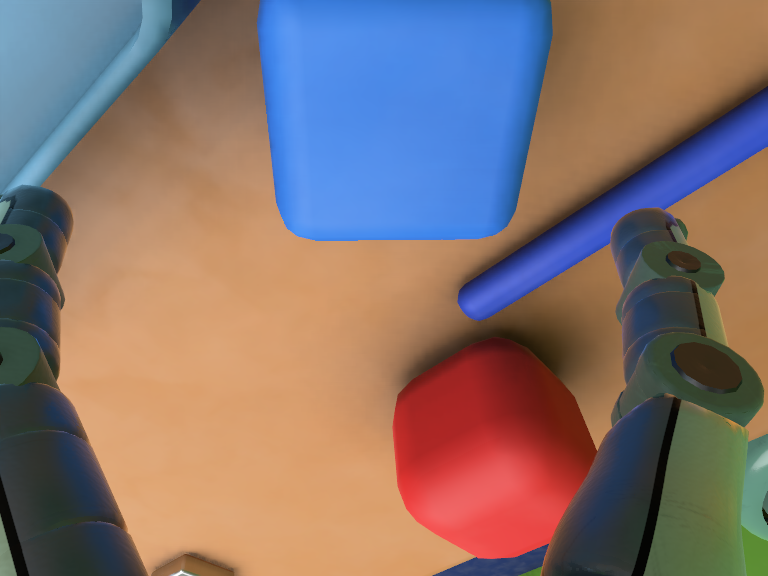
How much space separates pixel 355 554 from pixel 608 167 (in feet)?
0.799

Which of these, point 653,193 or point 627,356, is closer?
point 627,356

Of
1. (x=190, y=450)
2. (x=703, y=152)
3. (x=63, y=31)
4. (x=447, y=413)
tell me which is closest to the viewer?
(x=63, y=31)

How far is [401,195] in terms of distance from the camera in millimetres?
105

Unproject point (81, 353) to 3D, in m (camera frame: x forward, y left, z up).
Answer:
(0.194, 0.106, -0.023)

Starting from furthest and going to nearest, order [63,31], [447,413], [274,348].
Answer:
1. [274,348]
2. [447,413]
3. [63,31]

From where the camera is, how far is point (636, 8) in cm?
13.3

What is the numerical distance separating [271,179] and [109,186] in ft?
0.147

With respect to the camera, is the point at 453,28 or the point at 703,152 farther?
the point at 703,152

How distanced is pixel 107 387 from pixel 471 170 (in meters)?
0.169

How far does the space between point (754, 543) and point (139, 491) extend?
199.6 centimetres

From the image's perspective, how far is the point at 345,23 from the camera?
3.37 inches

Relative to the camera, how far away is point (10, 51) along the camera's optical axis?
127 mm

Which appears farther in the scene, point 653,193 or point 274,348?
point 274,348

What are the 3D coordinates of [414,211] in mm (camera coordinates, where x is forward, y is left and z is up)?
(107, -6, 15)

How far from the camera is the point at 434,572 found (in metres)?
0.326

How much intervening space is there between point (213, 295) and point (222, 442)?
8.1 centimetres

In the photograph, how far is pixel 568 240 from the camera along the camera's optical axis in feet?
0.535

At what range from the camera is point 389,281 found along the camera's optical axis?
182mm

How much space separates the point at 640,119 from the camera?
15.2cm

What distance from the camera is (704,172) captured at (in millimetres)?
150

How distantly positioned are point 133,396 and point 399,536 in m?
0.160

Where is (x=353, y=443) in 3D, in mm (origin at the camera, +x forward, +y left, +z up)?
(238, 13, -67)
